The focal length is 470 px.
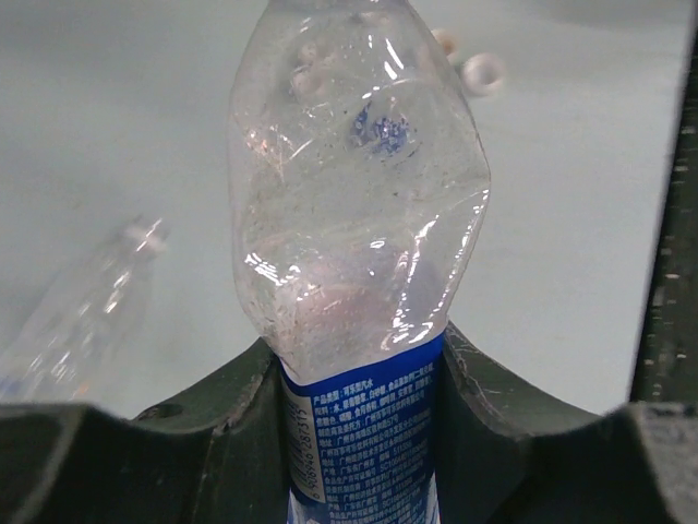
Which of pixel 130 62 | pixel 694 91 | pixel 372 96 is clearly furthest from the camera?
pixel 130 62

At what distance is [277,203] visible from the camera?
0.091m

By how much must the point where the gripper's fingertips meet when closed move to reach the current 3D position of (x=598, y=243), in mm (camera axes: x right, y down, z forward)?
(175, -31, 180)

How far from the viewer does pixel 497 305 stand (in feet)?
1.081

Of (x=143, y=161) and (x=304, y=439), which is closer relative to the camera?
(x=304, y=439)

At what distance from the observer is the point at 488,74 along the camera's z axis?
382mm

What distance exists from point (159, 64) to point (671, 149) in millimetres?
443

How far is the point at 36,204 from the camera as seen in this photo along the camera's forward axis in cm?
42.2

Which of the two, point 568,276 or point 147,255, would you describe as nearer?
point 568,276

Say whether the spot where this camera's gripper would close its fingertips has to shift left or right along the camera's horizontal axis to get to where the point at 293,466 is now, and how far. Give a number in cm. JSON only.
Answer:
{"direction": "left", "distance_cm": 1.9}

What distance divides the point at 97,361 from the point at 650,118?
45.2 centimetres

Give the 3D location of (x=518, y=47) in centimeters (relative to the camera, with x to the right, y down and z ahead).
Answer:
(14.3, -18.0, 38.5)

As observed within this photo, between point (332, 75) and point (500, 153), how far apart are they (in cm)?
30.2

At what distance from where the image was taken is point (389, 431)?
103 millimetres

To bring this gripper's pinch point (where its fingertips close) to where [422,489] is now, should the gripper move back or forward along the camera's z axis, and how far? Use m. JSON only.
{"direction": "back", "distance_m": 0.034}

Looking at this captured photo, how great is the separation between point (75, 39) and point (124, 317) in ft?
0.987

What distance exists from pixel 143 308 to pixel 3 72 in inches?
11.93

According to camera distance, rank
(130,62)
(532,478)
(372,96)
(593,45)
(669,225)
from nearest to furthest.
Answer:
1. (532,478)
2. (372,96)
3. (669,225)
4. (593,45)
5. (130,62)

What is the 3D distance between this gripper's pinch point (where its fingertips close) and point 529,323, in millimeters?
213

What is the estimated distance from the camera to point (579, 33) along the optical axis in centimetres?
37.9

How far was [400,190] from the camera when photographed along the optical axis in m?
0.095

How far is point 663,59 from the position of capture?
1.180 feet

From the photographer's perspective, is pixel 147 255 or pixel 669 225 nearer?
pixel 669 225

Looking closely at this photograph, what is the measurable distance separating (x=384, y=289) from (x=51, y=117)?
0.473 meters

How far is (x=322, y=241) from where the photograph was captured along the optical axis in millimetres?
92

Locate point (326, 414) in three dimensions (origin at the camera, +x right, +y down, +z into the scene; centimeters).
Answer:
(-0.4, 3.1, 9.7)

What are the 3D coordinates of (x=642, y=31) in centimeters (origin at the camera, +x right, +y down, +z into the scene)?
(24.2, -19.0, 37.0)
